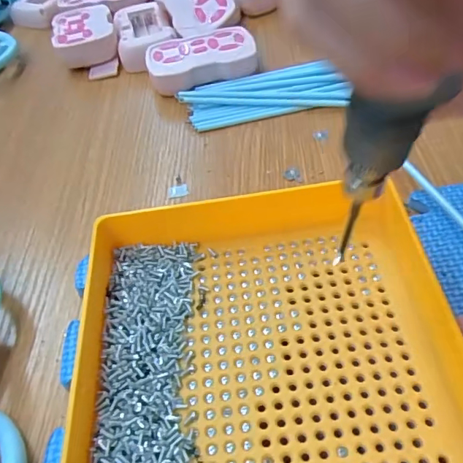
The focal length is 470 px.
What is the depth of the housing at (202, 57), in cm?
38.5
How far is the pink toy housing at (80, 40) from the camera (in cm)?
43.7
